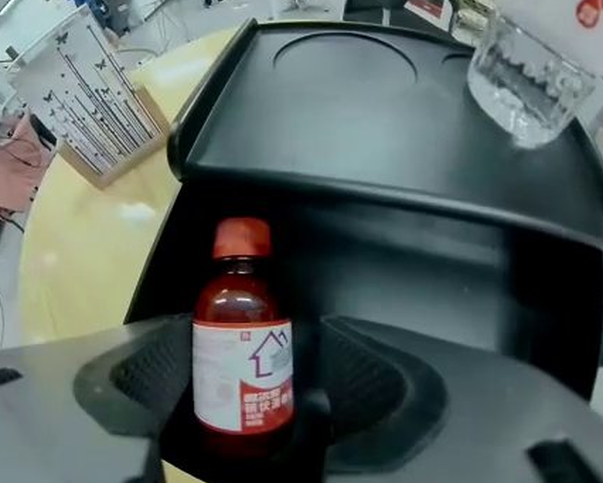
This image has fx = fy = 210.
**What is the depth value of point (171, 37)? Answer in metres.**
1.673

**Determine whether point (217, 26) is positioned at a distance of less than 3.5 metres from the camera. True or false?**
True.

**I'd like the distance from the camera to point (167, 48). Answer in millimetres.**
1584

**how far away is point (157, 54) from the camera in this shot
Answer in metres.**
1.559

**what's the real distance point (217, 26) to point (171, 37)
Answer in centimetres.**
68.3

